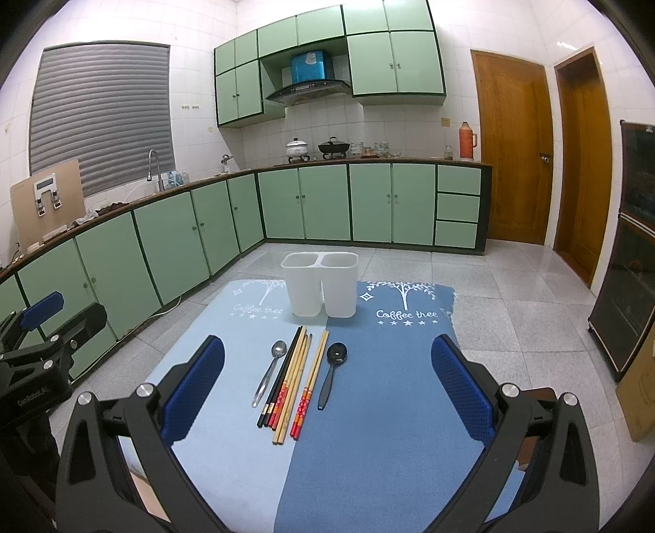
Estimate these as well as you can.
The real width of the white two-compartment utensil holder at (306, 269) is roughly 142 millimetres.
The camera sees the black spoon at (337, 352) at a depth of 423 millimetres.
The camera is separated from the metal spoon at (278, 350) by 442 millimetres.
